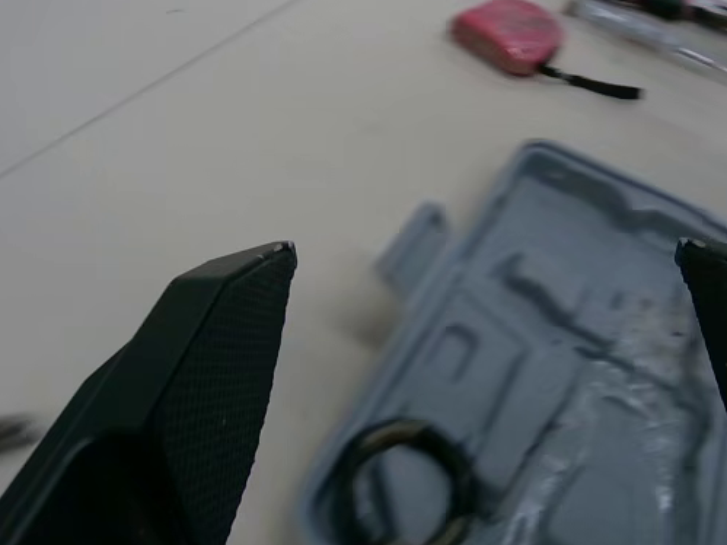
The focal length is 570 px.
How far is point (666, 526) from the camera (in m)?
0.18
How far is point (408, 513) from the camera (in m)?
0.17
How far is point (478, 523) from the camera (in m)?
0.18
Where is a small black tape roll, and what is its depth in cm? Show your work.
Pixel: (414, 434)
Edges: (335, 488), (475, 488)
Size in pixels = 475 − 335 = 140 px
True size ≈ 4.4 cm
Depth = focal length × true size ÷ size in pixels = 570 × 4.4 ÷ 140 = 17.9 cm
